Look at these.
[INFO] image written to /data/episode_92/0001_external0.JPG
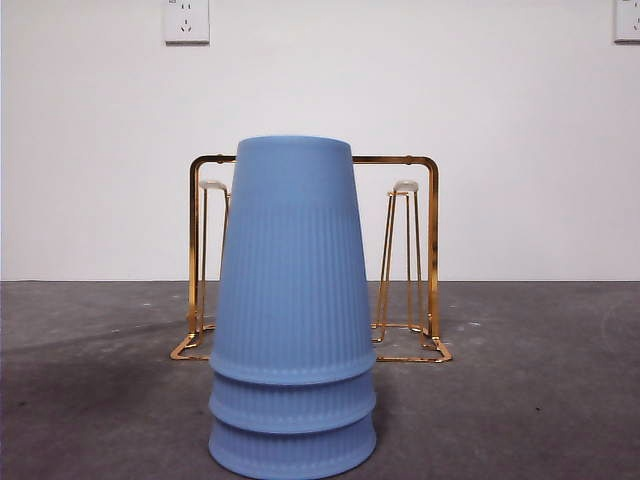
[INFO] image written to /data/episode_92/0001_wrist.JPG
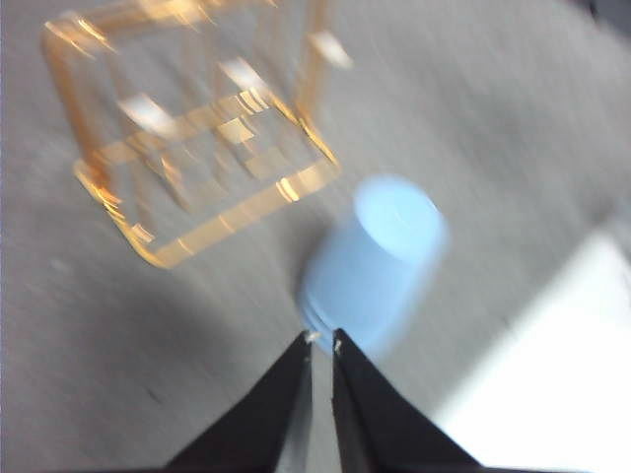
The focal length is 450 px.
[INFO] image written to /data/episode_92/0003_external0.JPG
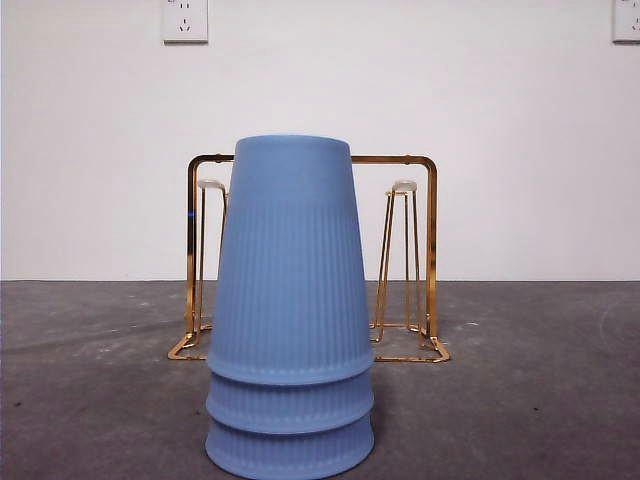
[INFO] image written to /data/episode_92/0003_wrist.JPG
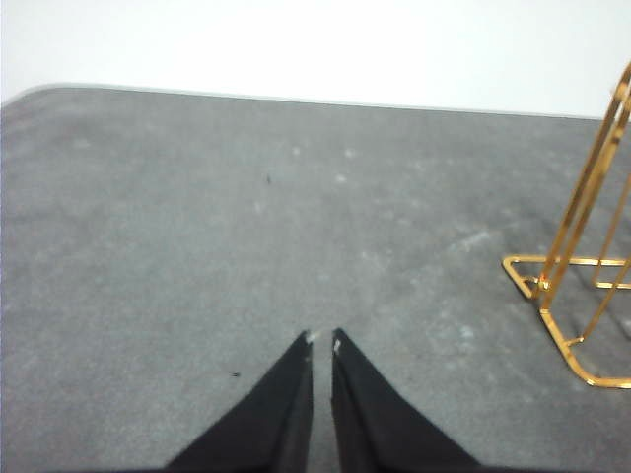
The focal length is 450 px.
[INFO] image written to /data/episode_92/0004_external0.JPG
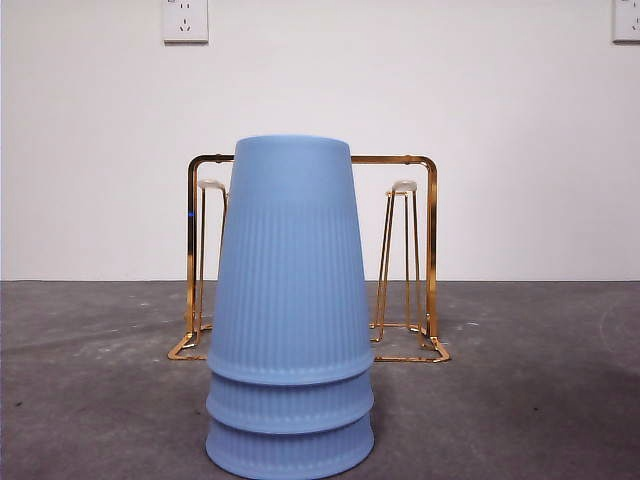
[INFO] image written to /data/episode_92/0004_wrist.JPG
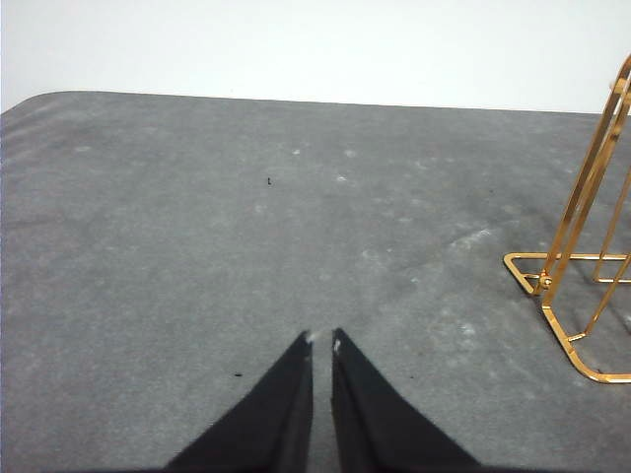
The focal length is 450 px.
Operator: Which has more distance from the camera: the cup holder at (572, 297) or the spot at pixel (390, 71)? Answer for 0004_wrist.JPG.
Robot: spot at pixel (390, 71)
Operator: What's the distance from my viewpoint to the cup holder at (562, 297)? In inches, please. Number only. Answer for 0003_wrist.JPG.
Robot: 13.4
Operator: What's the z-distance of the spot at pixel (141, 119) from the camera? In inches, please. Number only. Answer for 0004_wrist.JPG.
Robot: 23.1
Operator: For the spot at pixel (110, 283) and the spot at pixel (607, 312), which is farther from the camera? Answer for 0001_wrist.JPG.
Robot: spot at pixel (607, 312)
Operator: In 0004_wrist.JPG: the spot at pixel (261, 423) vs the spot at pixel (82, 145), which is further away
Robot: spot at pixel (82, 145)
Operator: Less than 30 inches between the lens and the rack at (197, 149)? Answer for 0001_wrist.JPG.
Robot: Yes.
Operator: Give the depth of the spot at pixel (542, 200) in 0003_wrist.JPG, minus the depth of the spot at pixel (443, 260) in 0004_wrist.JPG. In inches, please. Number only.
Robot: 4.3
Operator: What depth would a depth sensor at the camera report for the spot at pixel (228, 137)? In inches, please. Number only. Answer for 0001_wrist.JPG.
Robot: 19.2
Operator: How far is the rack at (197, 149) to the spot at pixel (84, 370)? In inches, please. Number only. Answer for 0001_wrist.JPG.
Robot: 9.4
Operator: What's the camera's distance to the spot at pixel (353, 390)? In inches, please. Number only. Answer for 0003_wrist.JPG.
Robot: 3.5
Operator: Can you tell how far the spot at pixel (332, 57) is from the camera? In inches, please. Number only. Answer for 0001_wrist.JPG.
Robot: 14.4
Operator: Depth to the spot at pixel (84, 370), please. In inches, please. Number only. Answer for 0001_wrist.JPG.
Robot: 13.3
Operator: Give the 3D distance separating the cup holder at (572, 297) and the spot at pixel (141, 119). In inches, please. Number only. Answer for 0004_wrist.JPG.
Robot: 20.9
